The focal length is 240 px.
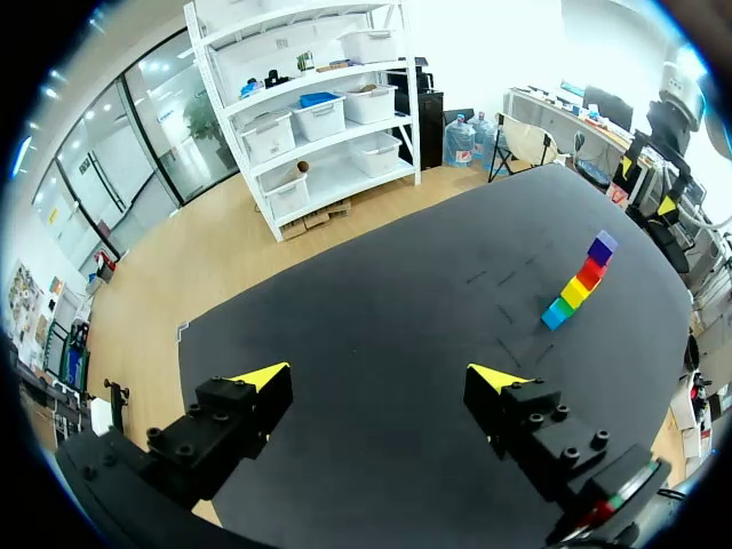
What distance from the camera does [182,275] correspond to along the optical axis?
4.926 ft

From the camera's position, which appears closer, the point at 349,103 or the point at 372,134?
the point at 349,103

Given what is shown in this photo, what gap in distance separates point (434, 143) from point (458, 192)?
46.9 centimetres

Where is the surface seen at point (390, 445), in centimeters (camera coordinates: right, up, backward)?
(1.6, -19.6, -23.6)

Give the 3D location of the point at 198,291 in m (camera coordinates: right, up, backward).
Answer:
(-1.281, -0.083, -1.385)

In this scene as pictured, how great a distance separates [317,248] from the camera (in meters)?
1.479

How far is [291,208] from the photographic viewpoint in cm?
145.9

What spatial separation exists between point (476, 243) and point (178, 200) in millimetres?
3270

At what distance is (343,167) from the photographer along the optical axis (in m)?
1.705

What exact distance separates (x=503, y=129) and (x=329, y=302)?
171.1 centimetres

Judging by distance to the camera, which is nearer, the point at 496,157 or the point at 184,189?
the point at 496,157

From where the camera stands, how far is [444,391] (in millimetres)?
267

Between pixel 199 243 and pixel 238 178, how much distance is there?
1049 millimetres

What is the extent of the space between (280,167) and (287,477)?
1.579 metres

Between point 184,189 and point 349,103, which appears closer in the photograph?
point 349,103

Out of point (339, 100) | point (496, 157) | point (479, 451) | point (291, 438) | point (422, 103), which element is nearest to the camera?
point (479, 451)

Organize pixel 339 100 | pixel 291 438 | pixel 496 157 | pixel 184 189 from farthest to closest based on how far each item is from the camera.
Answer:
pixel 184 189
pixel 496 157
pixel 339 100
pixel 291 438

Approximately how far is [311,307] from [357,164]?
1.585m

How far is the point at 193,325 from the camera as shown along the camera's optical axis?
36.1 cm

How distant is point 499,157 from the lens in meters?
1.570

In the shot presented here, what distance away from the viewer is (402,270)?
15.10 inches

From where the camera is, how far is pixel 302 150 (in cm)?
118.0

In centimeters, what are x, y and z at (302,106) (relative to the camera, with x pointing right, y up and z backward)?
(-42.7, 99.3, -107.7)
